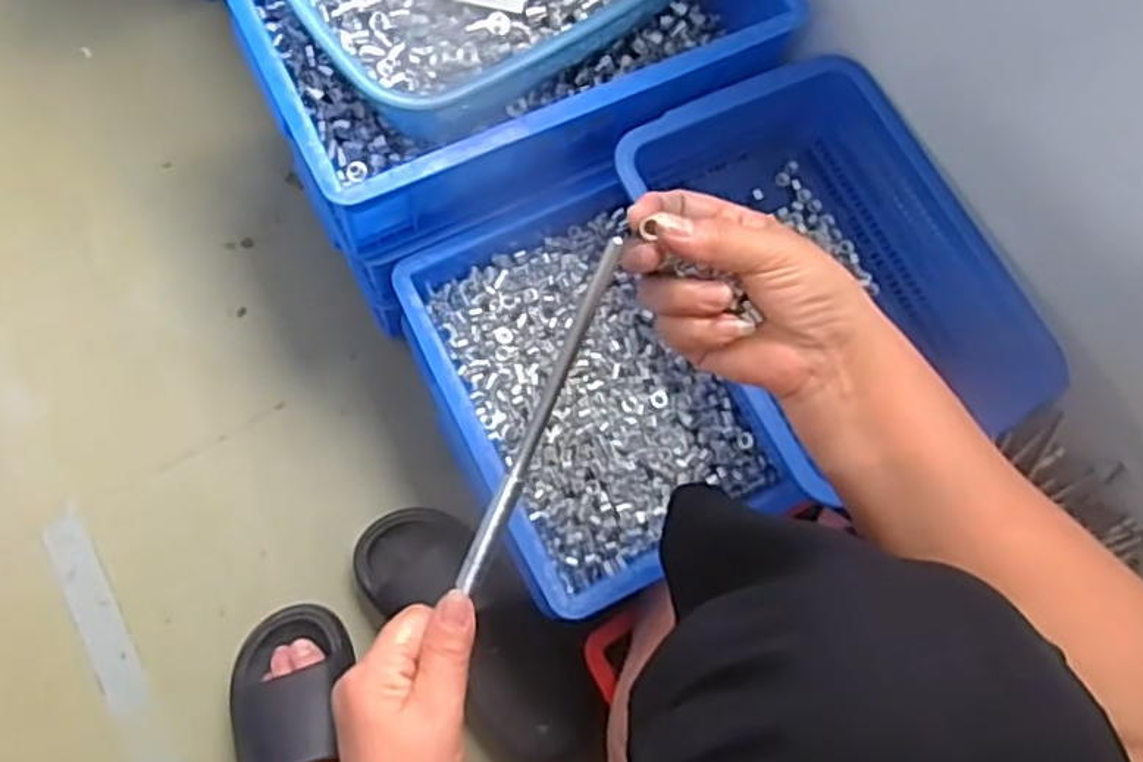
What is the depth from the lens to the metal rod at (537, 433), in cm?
40.3
